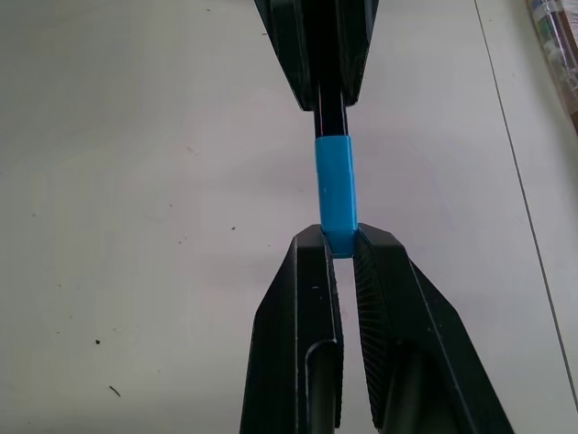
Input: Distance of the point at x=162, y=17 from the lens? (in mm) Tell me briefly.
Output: In camera coordinates, the point at x=162, y=17 has a depth of 207 mm.
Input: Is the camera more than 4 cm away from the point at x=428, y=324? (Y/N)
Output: Y
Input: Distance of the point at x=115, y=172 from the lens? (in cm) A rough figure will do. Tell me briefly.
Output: The distance from the camera to the point at x=115, y=172 is 17 cm.
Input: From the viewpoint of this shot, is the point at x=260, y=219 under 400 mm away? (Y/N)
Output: Y
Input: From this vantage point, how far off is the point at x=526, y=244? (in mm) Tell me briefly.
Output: In camera coordinates, the point at x=526, y=244 has a depth of 221 mm.
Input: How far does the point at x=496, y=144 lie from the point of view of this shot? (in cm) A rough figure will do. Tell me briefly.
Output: The point at x=496, y=144 lies at roughly 24 cm from the camera.
